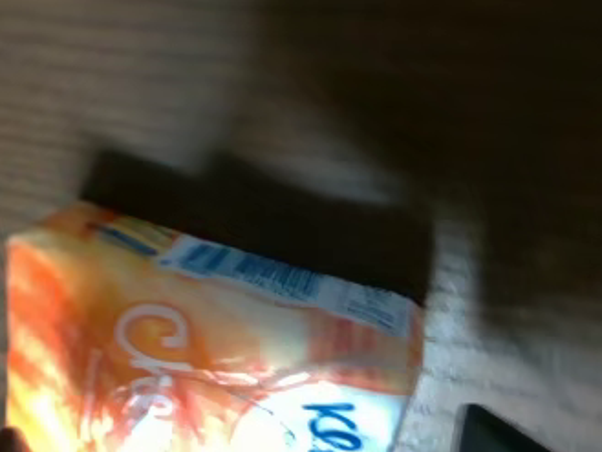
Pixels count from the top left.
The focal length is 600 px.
Depth reading at the surface at (2, 326) (cm)? 13.8
What's the distance to the surface at (43, 246) from the camera position (cm)? 10.0
Has the surface at (559, 319) got more than 30 centimetres of space between it and the camera? Return a boolean. False
Kindly provide the distance between the surface at (247, 299) and the surface at (202, 17). In cm, please. 5.0
Find the distance between the surface at (194, 15) and the camera. In cm, please. 10.6
Tell me if the surface at (72, 121) is nearer to the camera than 20 centimetres. Return a boolean. True
So how far is the surface at (72, 121) from the surface at (43, 246) (cm)? 3.0
What distance separates the surface at (202, 17) from the camera (cm)? 10.5
